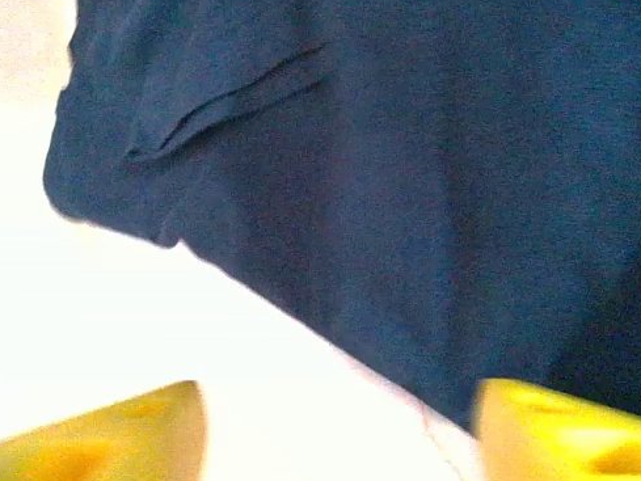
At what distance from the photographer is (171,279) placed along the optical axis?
277mm

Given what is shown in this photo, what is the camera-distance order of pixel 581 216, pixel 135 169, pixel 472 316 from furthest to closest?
pixel 135 169 > pixel 472 316 > pixel 581 216

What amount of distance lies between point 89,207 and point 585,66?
0.774 ft

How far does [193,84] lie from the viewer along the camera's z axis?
0.593ft

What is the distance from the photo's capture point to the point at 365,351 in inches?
6.00

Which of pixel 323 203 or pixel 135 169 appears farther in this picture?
pixel 135 169

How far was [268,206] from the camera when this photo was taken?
0.570ft

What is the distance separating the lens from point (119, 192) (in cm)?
24.1

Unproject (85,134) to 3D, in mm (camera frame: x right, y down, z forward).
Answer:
(-115, -52, 253)

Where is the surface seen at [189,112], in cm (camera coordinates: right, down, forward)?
(-4.7, -4.6, 18.5)

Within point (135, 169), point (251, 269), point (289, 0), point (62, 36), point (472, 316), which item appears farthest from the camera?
point (62, 36)

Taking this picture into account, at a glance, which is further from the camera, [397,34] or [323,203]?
[323,203]

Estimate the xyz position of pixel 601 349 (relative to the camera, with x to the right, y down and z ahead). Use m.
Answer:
(0.056, 0.022, 0.101)

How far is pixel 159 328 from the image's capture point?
306mm

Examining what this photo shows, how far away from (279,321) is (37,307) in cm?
25.8

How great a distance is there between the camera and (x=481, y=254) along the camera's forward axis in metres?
0.12

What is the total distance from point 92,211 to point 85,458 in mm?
208

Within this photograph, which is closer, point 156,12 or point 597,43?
point 597,43

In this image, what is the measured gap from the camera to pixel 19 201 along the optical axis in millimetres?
359

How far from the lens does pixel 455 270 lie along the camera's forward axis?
12.4cm

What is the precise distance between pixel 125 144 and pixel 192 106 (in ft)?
0.21

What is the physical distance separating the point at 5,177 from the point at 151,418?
338 millimetres

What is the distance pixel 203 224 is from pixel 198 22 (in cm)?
7.4
